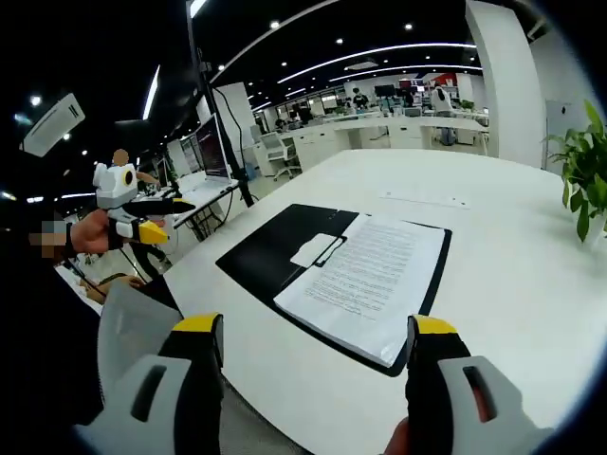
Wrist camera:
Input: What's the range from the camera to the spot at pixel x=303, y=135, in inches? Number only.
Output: 108.5
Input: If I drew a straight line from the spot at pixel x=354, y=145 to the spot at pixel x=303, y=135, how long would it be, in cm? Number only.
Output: 88.1
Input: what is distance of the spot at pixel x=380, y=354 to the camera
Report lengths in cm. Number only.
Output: 20.3
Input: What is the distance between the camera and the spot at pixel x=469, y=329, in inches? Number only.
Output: 7.5
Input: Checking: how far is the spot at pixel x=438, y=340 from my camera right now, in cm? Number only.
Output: 10.1
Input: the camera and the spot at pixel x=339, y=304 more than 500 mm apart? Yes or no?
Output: No.
